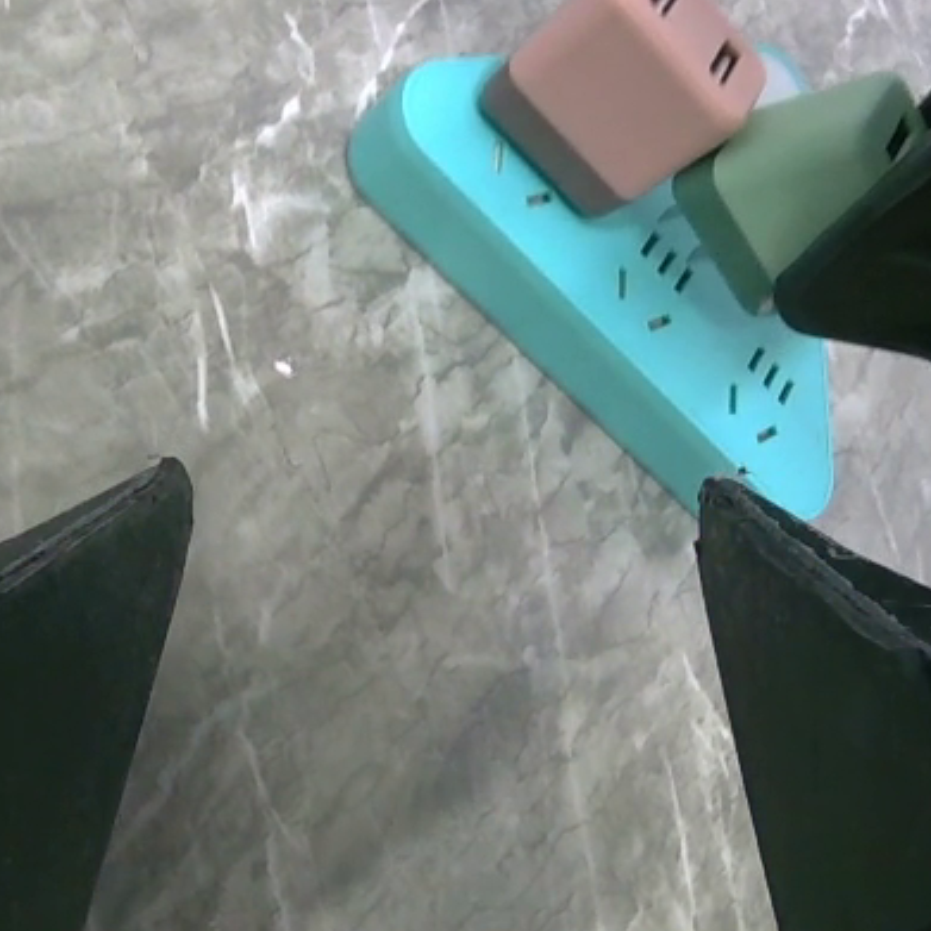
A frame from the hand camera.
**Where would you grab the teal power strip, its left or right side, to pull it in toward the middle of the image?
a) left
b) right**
a) left

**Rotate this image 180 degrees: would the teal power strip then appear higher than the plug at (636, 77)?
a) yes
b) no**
a) yes

